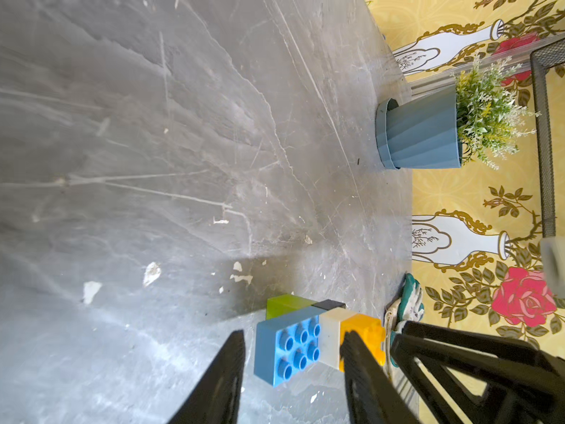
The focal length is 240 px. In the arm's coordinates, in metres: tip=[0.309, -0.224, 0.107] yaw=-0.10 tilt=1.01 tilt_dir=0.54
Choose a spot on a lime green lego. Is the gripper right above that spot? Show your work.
Lime green lego: at (282, 305)
Going straight down, the gripper lands at: (171, 297)
Offset right in the picture ≈ 0.088 m
Offset up in the picture ≈ -0.022 m
Picture right, in the arm's axes = (cos(yaw), sin(yaw)) = (cos(-0.10), sin(-0.10)) = (0.995, -0.100)
Picture up, in the arm's axes = (-sin(yaw), cos(yaw)) = (0.100, 0.995)
Move = offset right * picture right + offset up * picture up = 0.088 * (0.995, -0.100) + (-0.022) * (0.100, 0.995) = (0.085, -0.031) m
New position = tip + move = (0.309, -0.224) + (0.085, -0.031) = (0.394, -0.255) m
Distance to move = sqrt(0.085^2 + (-0.031)^2) = 0.090 m
Lined up (within 0.02 m)? 0.090 >= 0.02, so no
